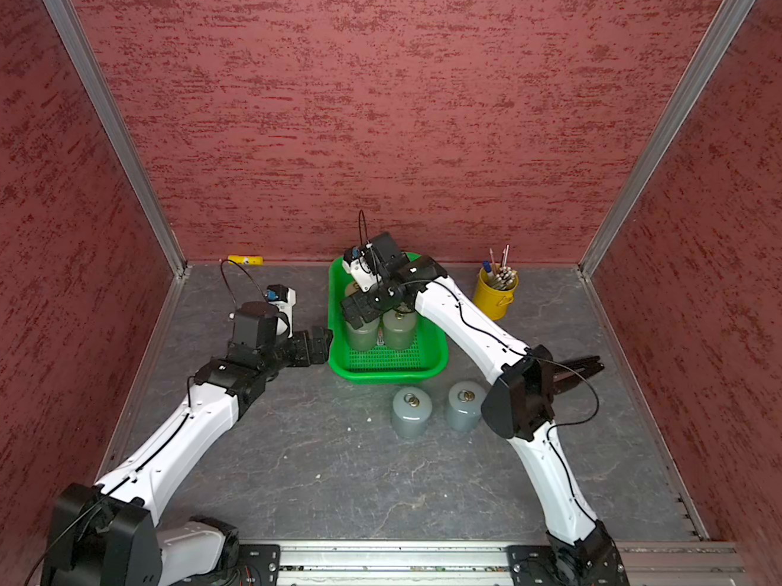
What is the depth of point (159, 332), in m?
1.136
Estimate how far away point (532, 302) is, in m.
1.157
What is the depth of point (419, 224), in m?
1.160
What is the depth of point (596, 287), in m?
1.253
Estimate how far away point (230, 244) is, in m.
1.220
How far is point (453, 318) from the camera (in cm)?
64.1
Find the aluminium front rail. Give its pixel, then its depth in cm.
(343, 566), 76.8 cm
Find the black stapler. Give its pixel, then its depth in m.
(582, 367), 0.998 m
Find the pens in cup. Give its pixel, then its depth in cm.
(502, 277), 97.7 cm
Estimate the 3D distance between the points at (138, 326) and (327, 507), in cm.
64.0
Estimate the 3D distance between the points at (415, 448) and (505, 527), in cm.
21.9
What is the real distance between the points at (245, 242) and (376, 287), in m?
0.564
